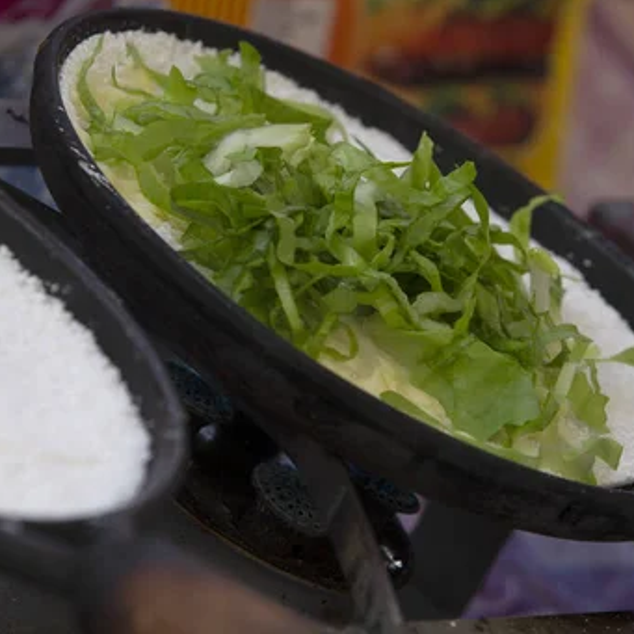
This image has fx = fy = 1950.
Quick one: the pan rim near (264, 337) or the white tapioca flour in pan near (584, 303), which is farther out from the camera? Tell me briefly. The white tapioca flour in pan, it's more distant.
